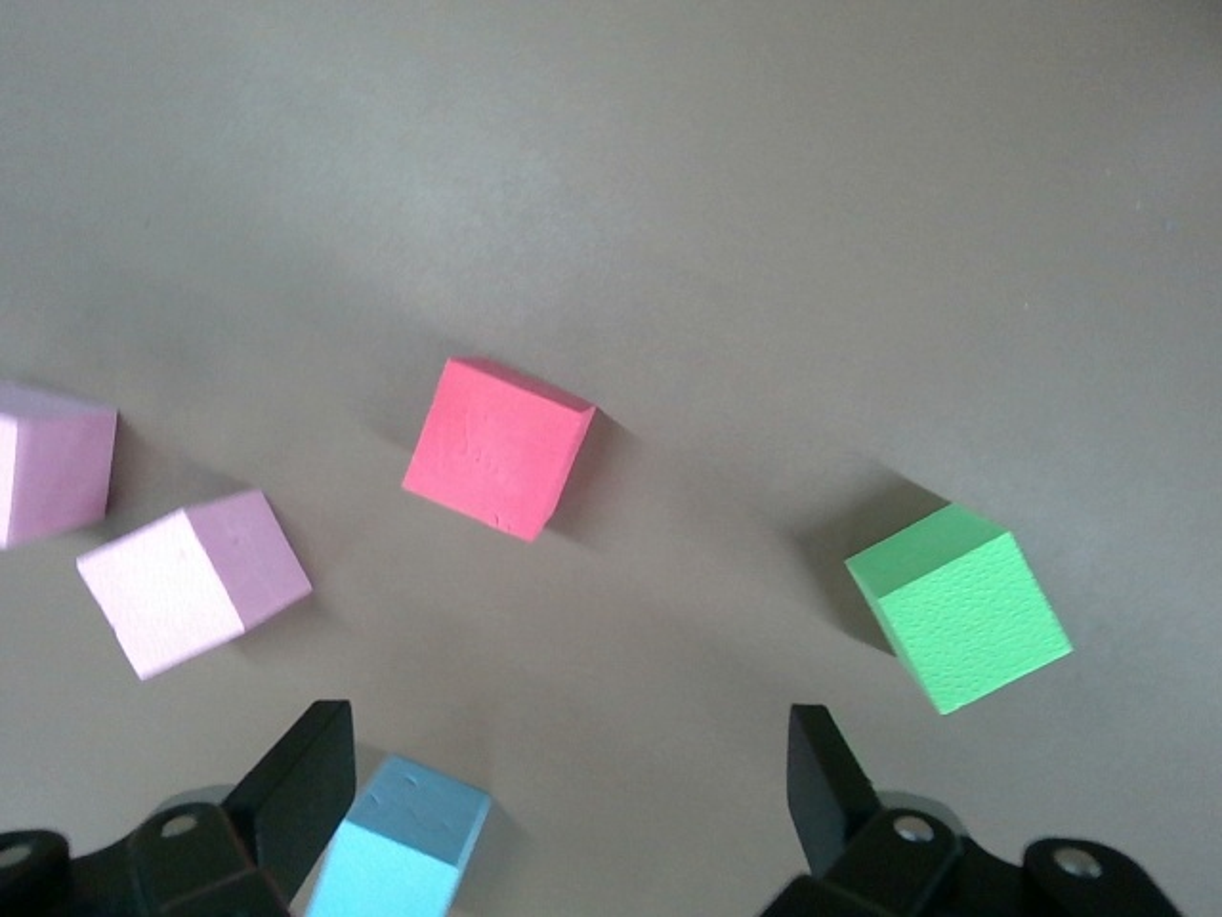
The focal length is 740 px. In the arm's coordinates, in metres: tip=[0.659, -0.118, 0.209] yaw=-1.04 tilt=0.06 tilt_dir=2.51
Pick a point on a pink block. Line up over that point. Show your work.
Pink block: pixel (503, 434)
Going straight down, the gripper lands at: (621, 541)
Offset right in the image ≈ -0.046 m
Offset up in the image ≈ 0.060 m
Image right, in the arm's axes = (cos(yaw), sin(yaw)) = (cos(-1.04), sin(-1.04)) = (0.506, -0.862)
Image up, in the arm's axes = (-sin(yaw), cos(yaw)) = (0.862, 0.506)
Move = offset right × image right + offset up × image up = -0.046 × (0.506, -0.862) + 0.060 × (0.862, 0.506) = (0.028, 0.070) m
New position = tip + move = (0.659, -0.118) + (0.028, 0.070) = (0.687, -0.048) m
Length of the move = √(0.028² + 0.070²) = 0.075 m
Lined up to begin with (within 0.02 m)? 0.075 ≥ 0.02, so no
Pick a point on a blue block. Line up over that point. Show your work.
Blue block: pixel (409, 831)
Going straight down, the gripper lands at: (621, 541)
Offset right in the image ≈ -0.102 m
Offset up in the image ≈ -0.131 m
Image right, in the arm's axes = (cos(yaw), sin(yaw)) = (cos(-1.04), sin(-1.04)) = (0.506, -0.862)
Image up, in the arm's axes = (-sin(yaw), cos(yaw)) = (0.862, 0.506)
Move = offset right × image right + offset up × image up = -0.102 × (0.506, -0.862) + (-0.131) × (0.862, 0.506) = (-0.165, 0.022) m
New position = tip + move = (0.659, -0.118) + (-0.165, 0.022) = (0.494, -0.096) m
Length of the move = √((-0.165)² + 0.022²) = 0.166 m
Lined up to begin with (within 0.02 m)? 0.166 ≥ 0.02, so no
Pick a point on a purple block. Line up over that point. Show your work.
Purple block: pixel (58, 440)
Going straight down, the gripper lands at: (621, 541)
Offset right in the image ≈ -0.267 m
Offset up in the image ≈ 0.059 m
Image right, in the arm's axes = (cos(yaw), sin(yaw)) = (cos(-1.04), sin(-1.04)) = (0.506, -0.862)
Image up, in the arm's axes = (-sin(yaw), cos(yaw)) = (0.862, 0.506)
Move = offset right × image right + offset up × image up = -0.267 × (0.506, -0.862) + 0.059 × (0.862, 0.506) = (-0.084, 0.260) m
New position = tip + move = (0.659, -0.118) + (-0.084, 0.260) = (0.575, 0.142) m
Length of the move = √((-0.084)² + 0.260²) = 0.273 m
Lined up to begin with (within 0.02 m)? 0.273 ≥ 0.02, so no
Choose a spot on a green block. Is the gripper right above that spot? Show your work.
Green block: pixel (957, 600)
Going straight down, the gripper lands at: (621, 541)
Offset right in the image ≈ 0.143 m
Offset up in the image ≈ -0.012 m
Image right, in the arm's axes = (cos(yaw), sin(yaw)) = (cos(-1.04), sin(-1.04)) = (0.506, -0.862)
Image up, in the arm's axes = (-sin(yaw), cos(yaw)) = (0.862, 0.506)
Move = offset right × image right + offset up × image up = 0.143 × (0.506, -0.862) + (-0.012) × (0.862, 0.506) = (0.062, -0.129) m
New position = tip + move = (0.659, -0.118) + (0.062, -0.129) = (0.721, -0.247) m
Length of the move = √(0.062² + (-0.129)²) = 0.143 m
Lined up (within 0.02 m)? 0.143 ≥ 0.02, so no
